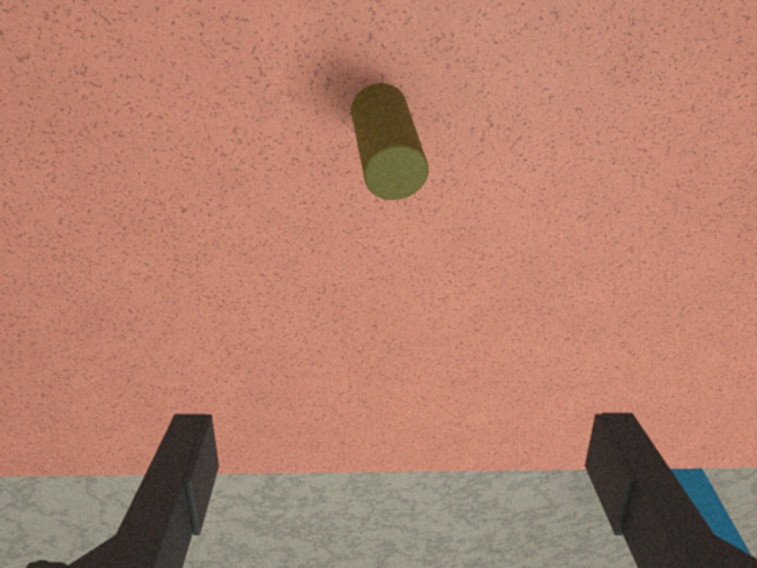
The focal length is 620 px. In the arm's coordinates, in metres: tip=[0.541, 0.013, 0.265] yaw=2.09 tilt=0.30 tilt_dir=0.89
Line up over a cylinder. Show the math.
Cylinder: pixel (388, 142)
Spot straight below the gripper: (325, 14)
Gap right in the image: about 0.031 m
Gap up in the image: about -0.047 m
Image right, in the arm's axes = (cos(yaw), sin(yaw)) = (cos(2.09), sin(2.09)) = (-0.496, 0.868)
Image up, in the arm's axes = (-sin(yaw), cos(yaw)) = (-0.868, -0.496)
Move = gap right * image right + gap up * image up = 0.031 * (-0.496, 0.868) + (-0.047) * (-0.868, -0.496) = (0.025, 0.050) m
Goal = tip + move = (0.541, 0.013) + (0.025, 0.050) = (0.566, 0.063) m
Length of the move = sqrt(0.025^2 + 0.050^2) = 0.056 m
Lined up before the move (within 0.02 m)? 0.056 >= 0.02, so no
